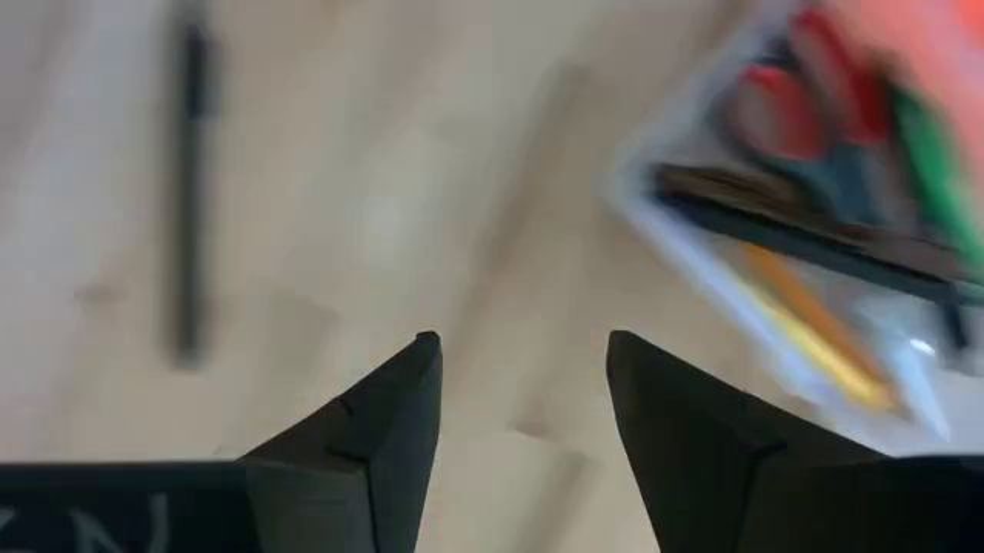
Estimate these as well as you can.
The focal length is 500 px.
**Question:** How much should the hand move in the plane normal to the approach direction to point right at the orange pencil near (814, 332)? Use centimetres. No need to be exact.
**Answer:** right by 13 cm, down by 4 cm

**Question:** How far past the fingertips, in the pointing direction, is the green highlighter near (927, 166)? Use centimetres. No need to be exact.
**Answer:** 10 cm

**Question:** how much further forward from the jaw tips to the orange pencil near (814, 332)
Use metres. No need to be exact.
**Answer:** 0.09 m

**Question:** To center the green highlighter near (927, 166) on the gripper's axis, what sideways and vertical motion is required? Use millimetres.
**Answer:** right by 163 mm, up by 26 mm

